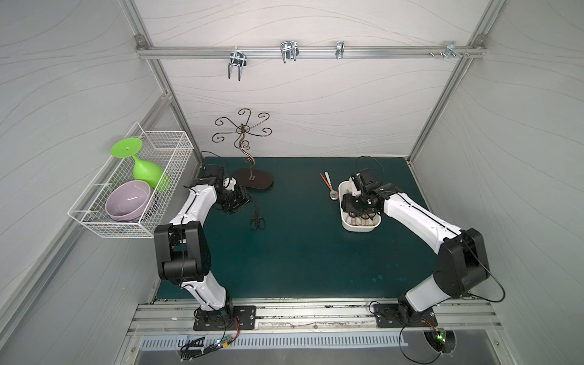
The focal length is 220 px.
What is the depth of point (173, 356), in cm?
69.5
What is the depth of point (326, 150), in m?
1.233
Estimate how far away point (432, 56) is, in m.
0.793
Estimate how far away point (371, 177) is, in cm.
69.6
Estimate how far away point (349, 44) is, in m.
0.812
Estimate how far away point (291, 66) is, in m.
0.891
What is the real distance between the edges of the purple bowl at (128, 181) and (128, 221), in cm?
12.1
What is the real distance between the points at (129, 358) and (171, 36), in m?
1.080
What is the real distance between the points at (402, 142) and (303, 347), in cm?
103.5
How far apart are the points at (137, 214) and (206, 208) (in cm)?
17.3
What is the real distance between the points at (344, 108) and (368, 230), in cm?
56.3
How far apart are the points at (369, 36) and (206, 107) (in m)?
0.732
